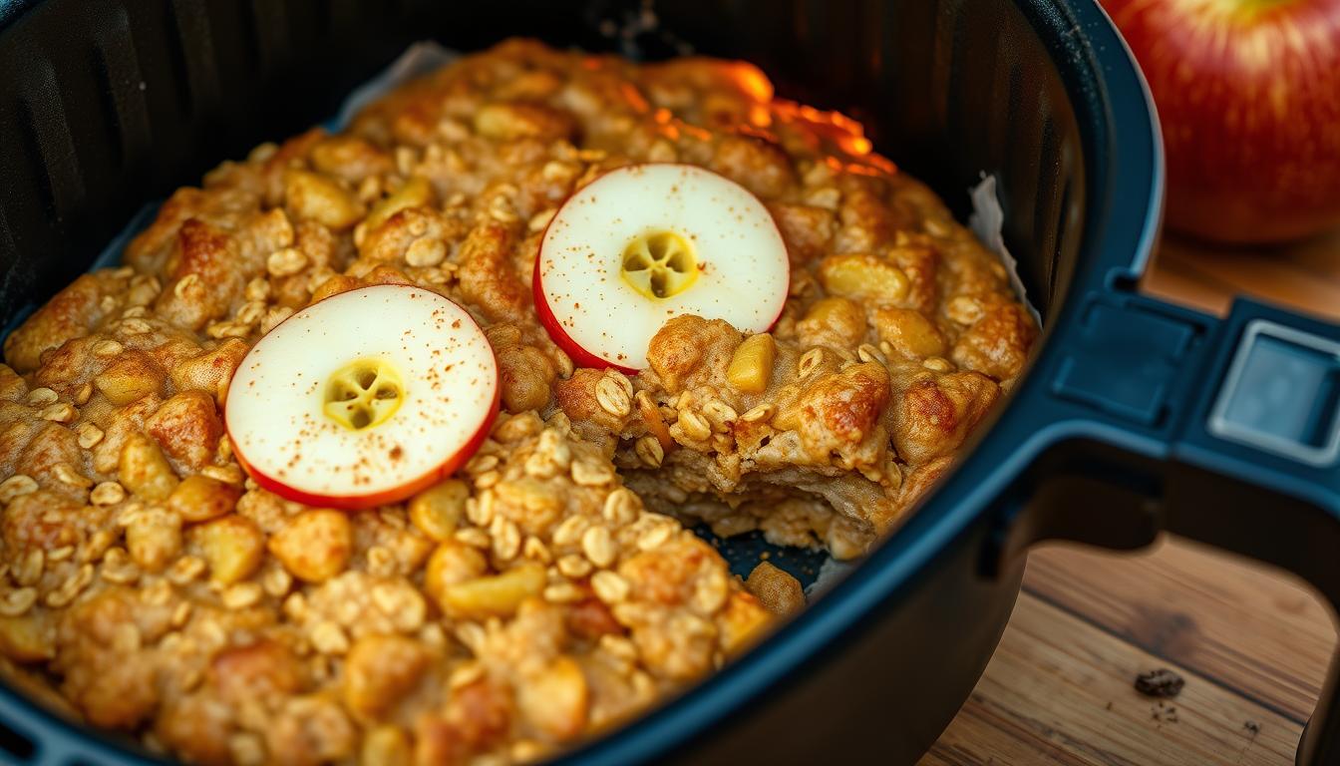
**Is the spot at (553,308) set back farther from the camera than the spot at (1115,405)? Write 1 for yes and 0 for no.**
1

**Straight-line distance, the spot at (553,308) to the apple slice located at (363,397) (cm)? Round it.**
6 cm.

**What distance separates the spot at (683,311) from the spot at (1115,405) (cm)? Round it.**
14 cm.

